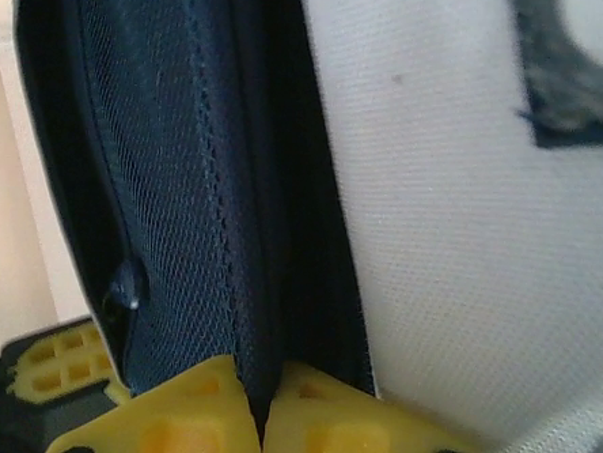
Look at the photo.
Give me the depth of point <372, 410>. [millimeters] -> About 75 mm from the camera.
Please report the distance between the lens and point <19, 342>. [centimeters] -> Approximately 21 cm.
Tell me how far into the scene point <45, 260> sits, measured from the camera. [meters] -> I'd say 0.70 m.
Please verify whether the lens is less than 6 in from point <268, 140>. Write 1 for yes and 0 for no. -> 1
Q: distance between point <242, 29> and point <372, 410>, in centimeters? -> roughly 6 cm
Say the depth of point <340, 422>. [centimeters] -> The depth is 7 cm.
